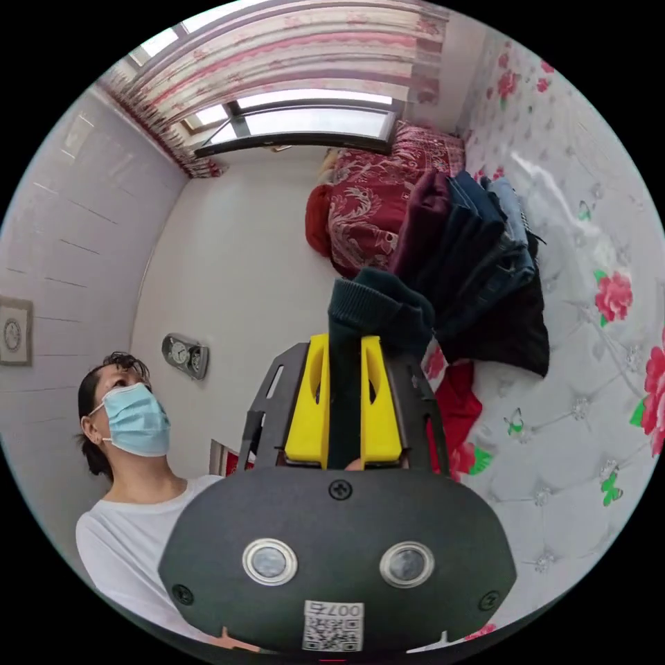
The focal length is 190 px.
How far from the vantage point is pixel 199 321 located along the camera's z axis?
170.7cm

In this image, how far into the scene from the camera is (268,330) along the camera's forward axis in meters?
1.626

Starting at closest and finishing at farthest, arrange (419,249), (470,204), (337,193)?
(470,204)
(419,249)
(337,193)

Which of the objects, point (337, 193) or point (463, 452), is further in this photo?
point (337, 193)

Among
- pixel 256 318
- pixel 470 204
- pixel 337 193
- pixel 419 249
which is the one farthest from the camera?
pixel 256 318

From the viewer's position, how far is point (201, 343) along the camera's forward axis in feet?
5.566

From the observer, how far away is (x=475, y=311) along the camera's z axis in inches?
16.25

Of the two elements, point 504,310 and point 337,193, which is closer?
point 504,310

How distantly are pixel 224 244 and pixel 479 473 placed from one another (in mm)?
2430

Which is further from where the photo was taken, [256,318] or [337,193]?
[256,318]

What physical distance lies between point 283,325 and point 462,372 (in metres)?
1.369

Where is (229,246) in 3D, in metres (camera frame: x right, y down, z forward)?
(-1.060, -0.952, 1.690)

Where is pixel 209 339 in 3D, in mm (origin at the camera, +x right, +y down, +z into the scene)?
(-1219, 4, 1688)

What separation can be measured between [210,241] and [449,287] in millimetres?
2282

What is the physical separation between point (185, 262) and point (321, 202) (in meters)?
1.702

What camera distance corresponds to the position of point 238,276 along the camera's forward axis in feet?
5.483

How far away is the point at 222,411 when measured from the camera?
5.456 ft

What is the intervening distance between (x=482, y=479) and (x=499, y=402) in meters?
0.211

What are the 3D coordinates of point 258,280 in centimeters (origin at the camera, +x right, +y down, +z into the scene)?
(-68.7, -54.0, 164.9)

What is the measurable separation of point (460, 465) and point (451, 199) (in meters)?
0.723

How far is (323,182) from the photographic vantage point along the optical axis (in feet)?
3.994

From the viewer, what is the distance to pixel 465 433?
0.472 metres

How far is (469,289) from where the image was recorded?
404 millimetres
